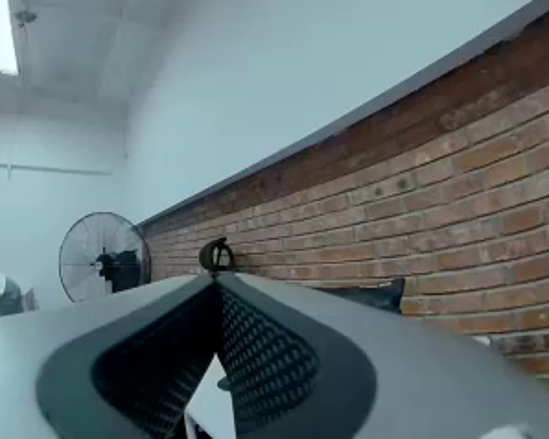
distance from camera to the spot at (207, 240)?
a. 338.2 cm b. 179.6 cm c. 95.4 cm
b
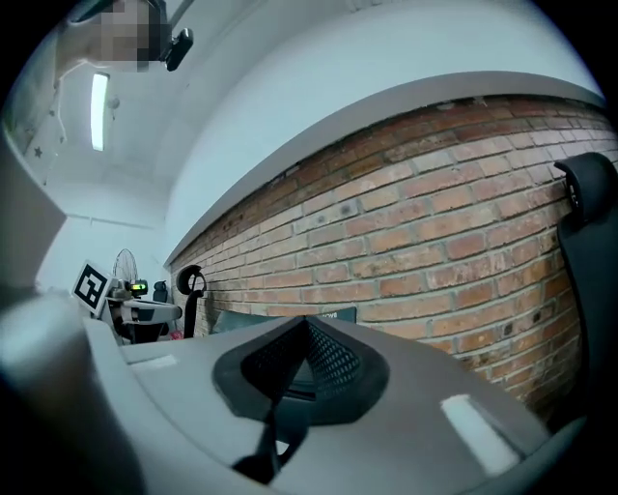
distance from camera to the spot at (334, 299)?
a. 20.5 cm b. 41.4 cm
b
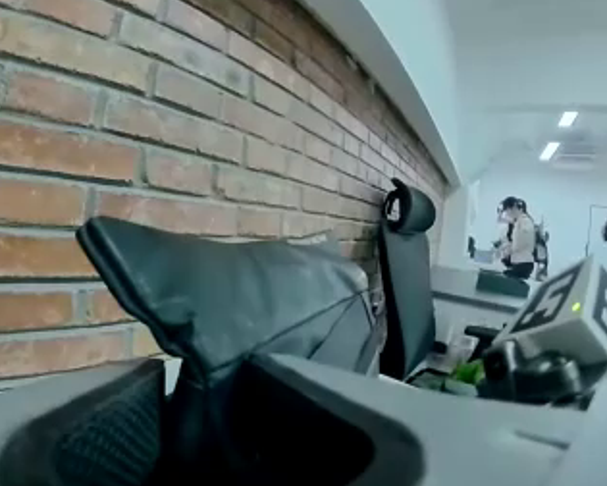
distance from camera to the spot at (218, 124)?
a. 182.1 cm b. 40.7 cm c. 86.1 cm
b
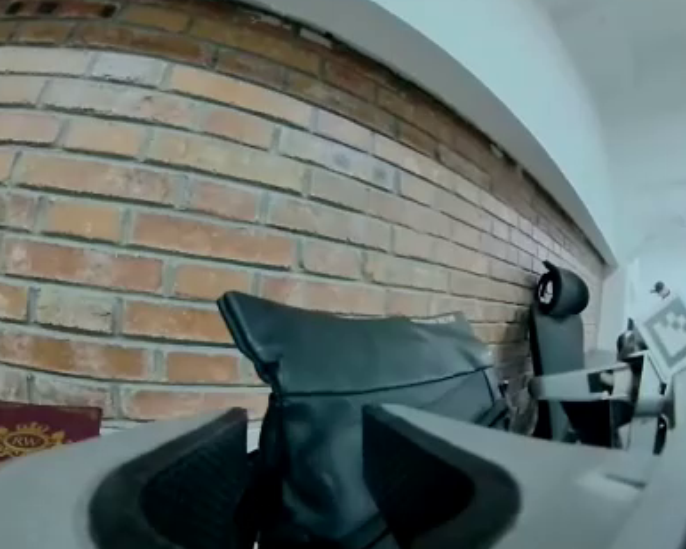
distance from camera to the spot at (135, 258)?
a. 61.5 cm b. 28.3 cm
b
